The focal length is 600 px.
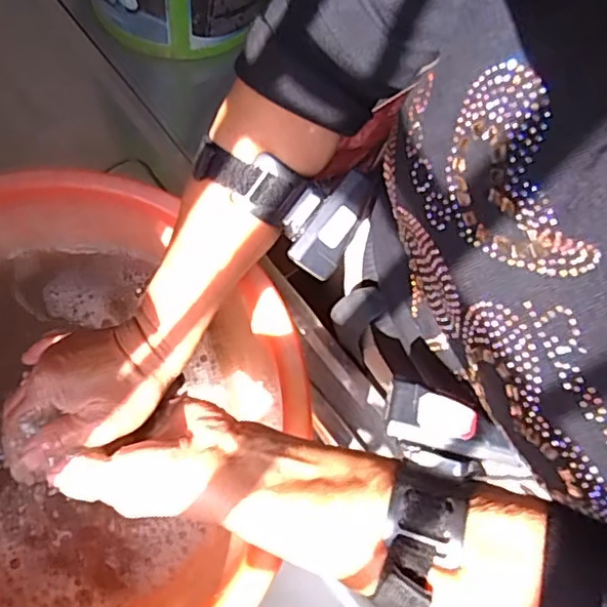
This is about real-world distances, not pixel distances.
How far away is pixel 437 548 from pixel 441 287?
4.83 inches

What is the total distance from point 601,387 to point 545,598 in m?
0.108

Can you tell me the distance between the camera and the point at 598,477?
0.270 metres

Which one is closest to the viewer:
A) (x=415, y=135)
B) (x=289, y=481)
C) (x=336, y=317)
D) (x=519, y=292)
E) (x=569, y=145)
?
(x=569, y=145)

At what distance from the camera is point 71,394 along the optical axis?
1.155 feet

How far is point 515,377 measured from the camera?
288 mm

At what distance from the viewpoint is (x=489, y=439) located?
337 mm

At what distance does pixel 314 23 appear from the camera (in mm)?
304

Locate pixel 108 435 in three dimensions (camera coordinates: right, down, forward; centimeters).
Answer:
(-11.8, 7.7, 35.9)

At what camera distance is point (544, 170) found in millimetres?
233

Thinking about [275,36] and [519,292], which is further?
[275,36]

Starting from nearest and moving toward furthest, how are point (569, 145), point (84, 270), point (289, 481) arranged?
point (569, 145) → point (289, 481) → point (84, 270)

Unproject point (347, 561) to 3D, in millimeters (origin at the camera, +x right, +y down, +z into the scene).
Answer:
(19, 124, 323)

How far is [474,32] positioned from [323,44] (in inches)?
3.41

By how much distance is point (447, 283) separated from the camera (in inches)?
12.12

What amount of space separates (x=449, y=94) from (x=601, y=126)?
0.253 feet

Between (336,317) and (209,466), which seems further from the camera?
(336,317)

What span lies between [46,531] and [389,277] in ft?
1.074

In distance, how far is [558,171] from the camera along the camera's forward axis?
0.227 meters

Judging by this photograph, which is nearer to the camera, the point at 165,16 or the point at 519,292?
the point at 519,292

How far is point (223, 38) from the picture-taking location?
0.617 m

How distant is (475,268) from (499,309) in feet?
0.067

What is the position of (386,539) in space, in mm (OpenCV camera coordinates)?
(37, 112, 319)
